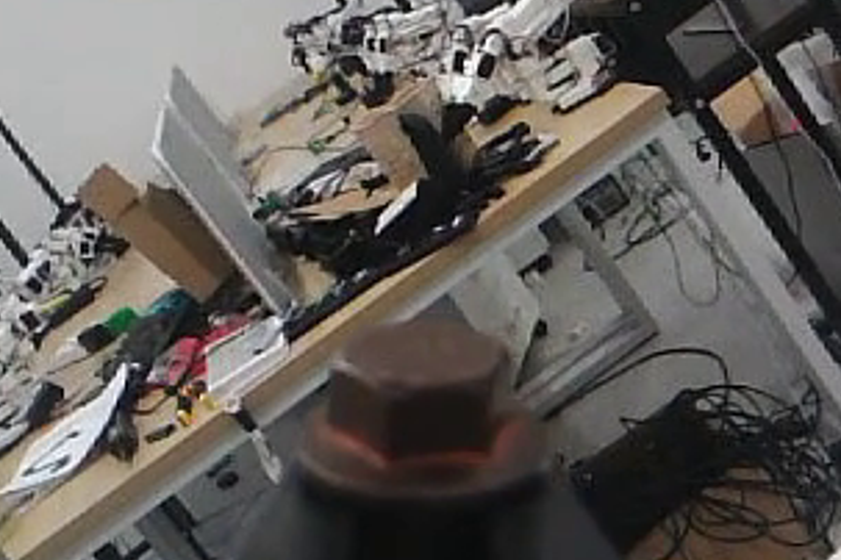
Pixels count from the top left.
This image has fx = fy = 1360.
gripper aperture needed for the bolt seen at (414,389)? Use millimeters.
13 mm
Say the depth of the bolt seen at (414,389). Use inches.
4.1 in
